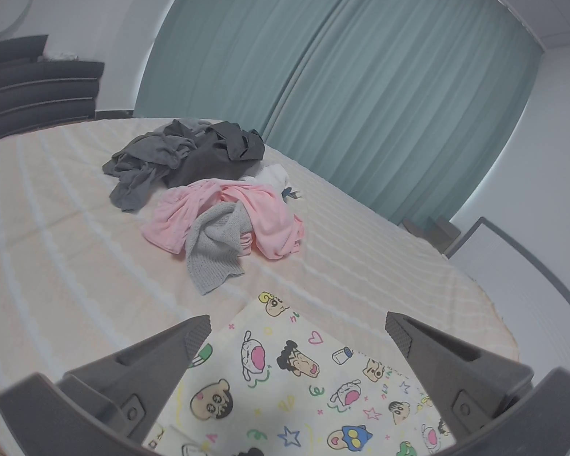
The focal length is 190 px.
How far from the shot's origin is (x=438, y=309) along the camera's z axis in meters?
0.498

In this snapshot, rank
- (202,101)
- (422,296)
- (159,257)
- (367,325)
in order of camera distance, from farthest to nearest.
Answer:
1. (202,101)
2. (422,296)
3. (367,325)
4. (159,257)

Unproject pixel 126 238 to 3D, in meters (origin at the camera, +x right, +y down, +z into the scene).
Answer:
(-0.244, 0.016, 0.242)

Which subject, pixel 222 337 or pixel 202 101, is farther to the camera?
pixel 202 101

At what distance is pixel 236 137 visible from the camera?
0.393 meters

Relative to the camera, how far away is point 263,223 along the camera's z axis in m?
0.328

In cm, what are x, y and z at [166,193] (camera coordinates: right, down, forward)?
(-20.4, -5.9, 29.3)

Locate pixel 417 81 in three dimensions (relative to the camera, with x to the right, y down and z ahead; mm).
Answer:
(931, -1048, 930)

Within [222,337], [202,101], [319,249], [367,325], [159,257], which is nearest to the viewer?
[222,337]

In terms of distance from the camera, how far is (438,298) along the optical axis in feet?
1.813

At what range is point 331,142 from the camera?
4.304 feet

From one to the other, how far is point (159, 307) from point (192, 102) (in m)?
1.847

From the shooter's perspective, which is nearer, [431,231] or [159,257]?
[159,257]

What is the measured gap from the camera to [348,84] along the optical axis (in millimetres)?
1088

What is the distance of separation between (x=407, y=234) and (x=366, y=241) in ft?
2.054

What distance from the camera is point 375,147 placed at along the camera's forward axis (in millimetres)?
1242

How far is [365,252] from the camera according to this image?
0.593 metres

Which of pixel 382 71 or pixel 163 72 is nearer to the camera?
pixel 382 71

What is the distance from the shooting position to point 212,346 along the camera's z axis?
196 millimetres

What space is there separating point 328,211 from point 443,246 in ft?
3.909

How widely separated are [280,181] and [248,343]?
376 millimetres

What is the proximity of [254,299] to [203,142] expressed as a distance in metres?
0.344

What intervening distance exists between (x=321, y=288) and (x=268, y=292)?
0.390 ft
